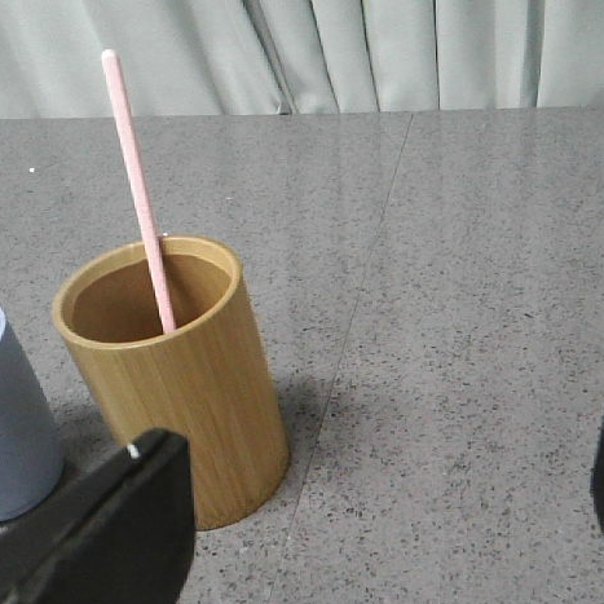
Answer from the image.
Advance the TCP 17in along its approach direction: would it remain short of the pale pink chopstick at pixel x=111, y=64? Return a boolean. False
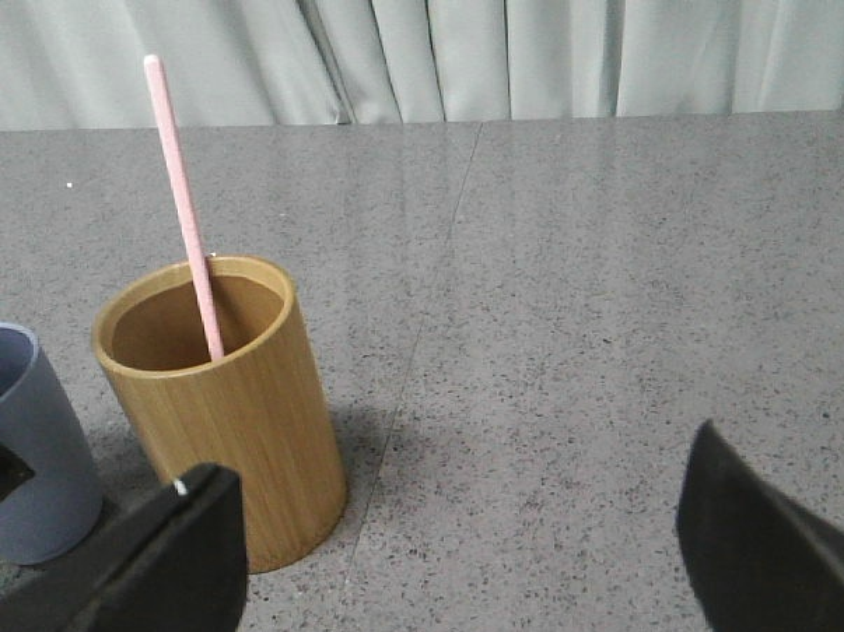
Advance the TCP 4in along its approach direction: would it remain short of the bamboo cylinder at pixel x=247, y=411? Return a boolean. True
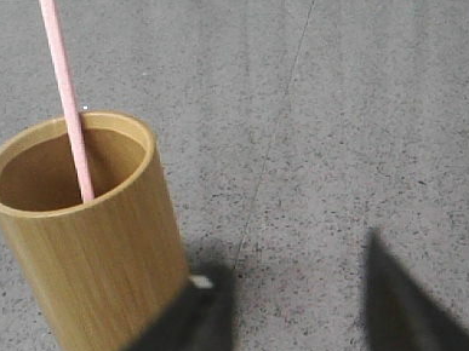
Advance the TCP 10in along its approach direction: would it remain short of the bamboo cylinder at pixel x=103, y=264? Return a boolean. False
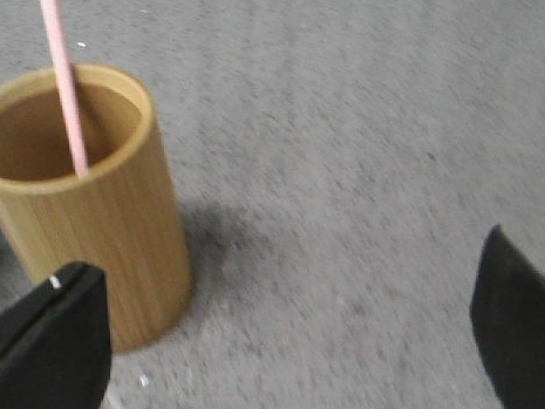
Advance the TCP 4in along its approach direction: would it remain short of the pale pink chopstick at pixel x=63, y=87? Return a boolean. True
